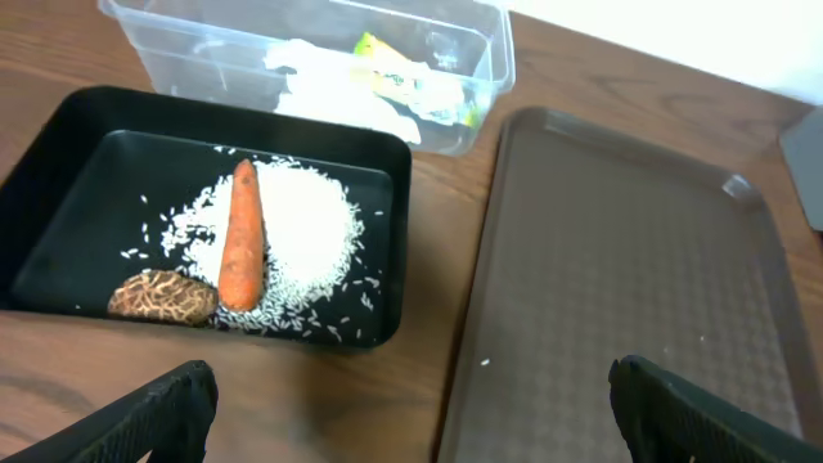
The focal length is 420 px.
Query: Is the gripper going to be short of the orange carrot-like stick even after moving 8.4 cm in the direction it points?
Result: Yep.
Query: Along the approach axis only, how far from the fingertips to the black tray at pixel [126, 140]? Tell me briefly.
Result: Around 28.0 cm to go.
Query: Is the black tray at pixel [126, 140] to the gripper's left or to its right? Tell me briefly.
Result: Left.
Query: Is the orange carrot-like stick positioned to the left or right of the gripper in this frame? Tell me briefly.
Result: Left, no doubt.
